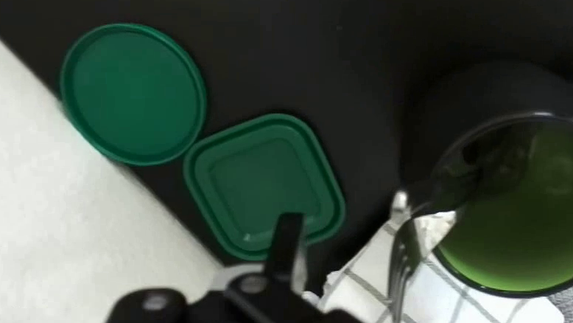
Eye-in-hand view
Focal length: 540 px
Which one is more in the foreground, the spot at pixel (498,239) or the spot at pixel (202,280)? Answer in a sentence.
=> The spot at pixel (498,239) is closest.
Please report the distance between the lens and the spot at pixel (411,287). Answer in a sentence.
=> I'd estimate 31.8 cm.
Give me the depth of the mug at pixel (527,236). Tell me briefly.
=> 25.3 cm.
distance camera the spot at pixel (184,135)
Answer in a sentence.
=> It's 34.7 cm away.
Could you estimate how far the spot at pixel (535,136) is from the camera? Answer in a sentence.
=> It's 29.6 cm away.
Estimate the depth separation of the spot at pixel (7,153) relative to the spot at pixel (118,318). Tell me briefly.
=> Looks like 19.3 cm.
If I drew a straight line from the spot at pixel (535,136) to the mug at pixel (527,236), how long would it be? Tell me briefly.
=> Best guess: 7.1 cm.
